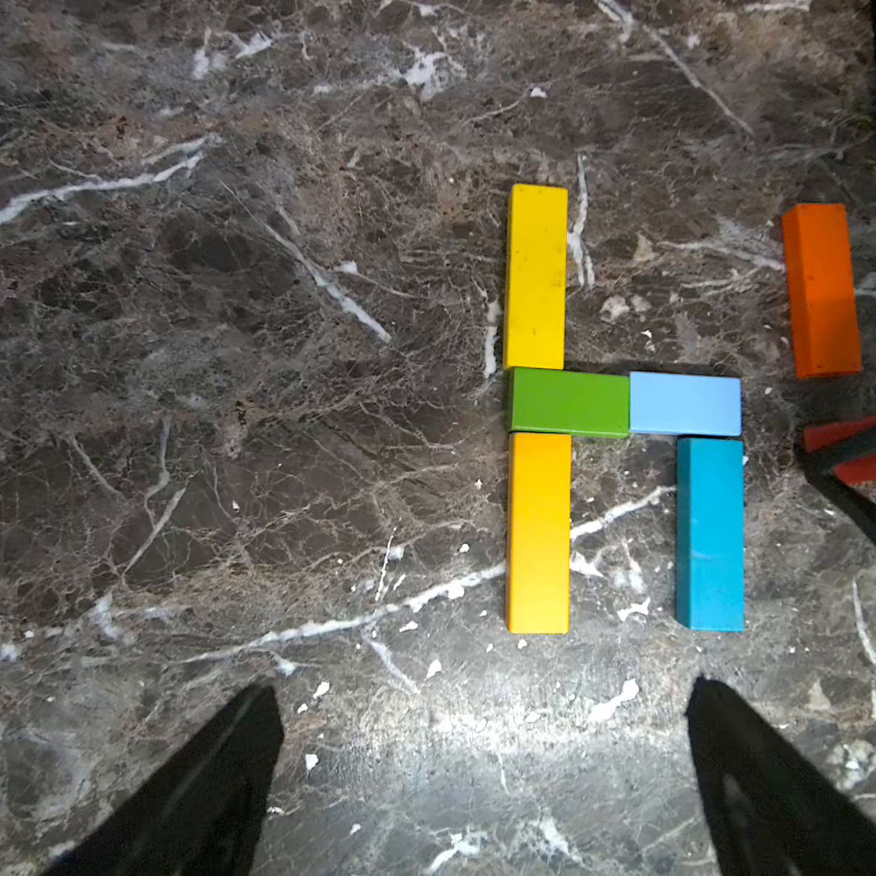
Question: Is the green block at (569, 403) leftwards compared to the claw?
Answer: nope

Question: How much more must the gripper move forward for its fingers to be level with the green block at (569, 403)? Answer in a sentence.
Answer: In the gripper's forward direction, the gap from the tips to the green block at (569, 403) measures 16.2 cm.

